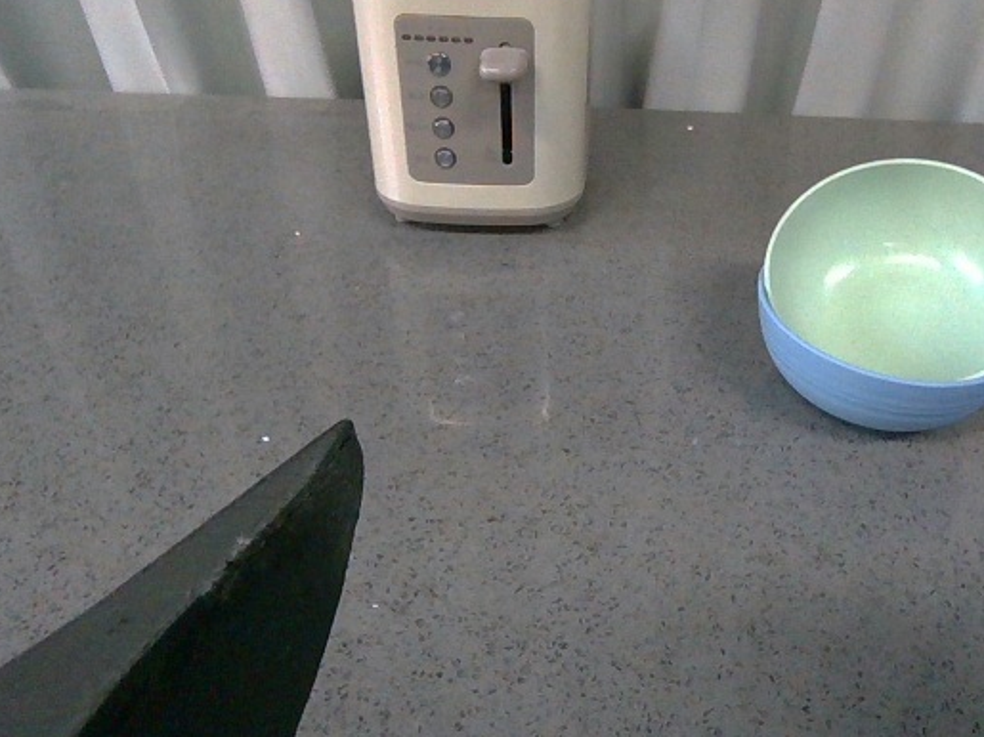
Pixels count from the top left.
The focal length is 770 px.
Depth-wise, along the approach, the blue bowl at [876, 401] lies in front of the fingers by 19.8 centimeters.
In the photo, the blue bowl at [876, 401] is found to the right of the gripper.
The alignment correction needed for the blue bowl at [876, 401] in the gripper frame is 11.7 centimeters right and 14.9 centimeters down.
